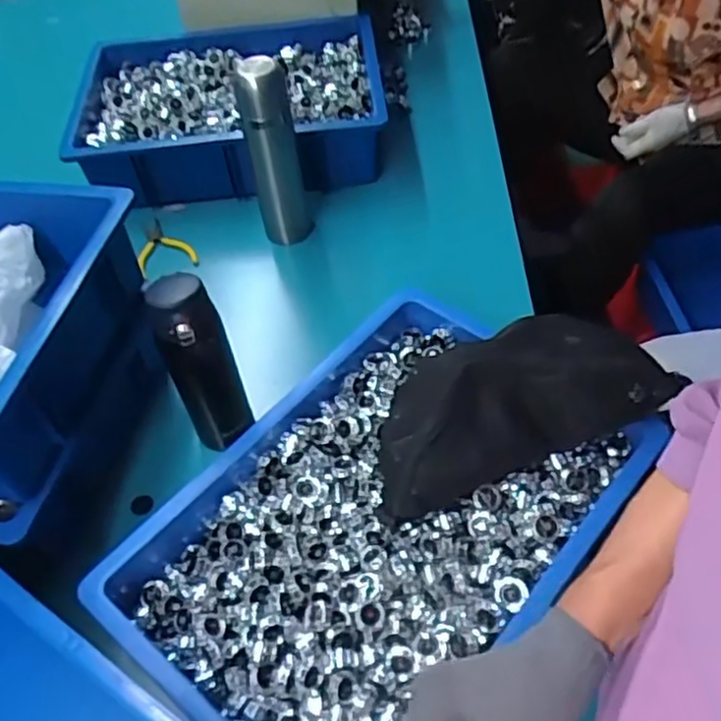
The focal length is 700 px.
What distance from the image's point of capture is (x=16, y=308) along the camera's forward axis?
0.666m

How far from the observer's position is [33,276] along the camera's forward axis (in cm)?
69.4

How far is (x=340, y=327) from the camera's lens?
132.6 cm

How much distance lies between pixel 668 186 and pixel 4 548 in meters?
1.103

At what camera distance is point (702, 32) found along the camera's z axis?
106.7 centimetres

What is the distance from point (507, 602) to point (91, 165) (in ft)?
2.392

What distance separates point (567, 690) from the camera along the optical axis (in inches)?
15.60

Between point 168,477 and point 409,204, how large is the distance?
684 mm

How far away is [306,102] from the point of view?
1025 mm

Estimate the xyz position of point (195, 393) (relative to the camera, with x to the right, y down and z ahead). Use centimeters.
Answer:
(-16.4, 3.3, 69.8)

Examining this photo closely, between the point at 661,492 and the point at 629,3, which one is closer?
the point at 661,492

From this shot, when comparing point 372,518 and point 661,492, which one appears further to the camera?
point 372,518

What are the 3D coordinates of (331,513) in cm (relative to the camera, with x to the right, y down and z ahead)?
(-2.7, 14.0, 64.2)

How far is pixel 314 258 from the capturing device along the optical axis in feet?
3.783

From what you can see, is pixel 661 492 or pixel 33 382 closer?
pixel 661 492

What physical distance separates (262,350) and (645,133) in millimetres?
749

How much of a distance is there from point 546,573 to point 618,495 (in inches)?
3.92

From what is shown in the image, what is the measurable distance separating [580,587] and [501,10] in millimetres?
1365

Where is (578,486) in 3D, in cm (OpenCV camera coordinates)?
(19.7, 11.4, 63.3)

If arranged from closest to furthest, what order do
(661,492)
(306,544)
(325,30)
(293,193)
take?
(661,492)
(306,544)
(293,193)
(325,30)

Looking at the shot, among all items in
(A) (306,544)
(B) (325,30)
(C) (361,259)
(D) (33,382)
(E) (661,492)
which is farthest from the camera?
(C) (361,259)

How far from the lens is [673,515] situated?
16.69 inches

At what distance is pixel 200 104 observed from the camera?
0.953 metres
